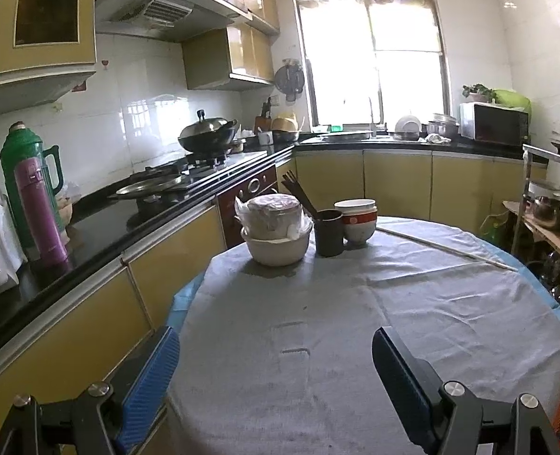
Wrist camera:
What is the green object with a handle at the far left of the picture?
It is a green jug-like flask with a handle.

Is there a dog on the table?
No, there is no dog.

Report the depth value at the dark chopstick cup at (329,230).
28.4 in.

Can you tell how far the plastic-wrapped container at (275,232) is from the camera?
26.7 in.

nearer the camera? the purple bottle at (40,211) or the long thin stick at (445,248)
The purple bottle.

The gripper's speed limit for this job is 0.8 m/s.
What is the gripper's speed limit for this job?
0.8 m/s

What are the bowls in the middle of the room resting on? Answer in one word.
Table

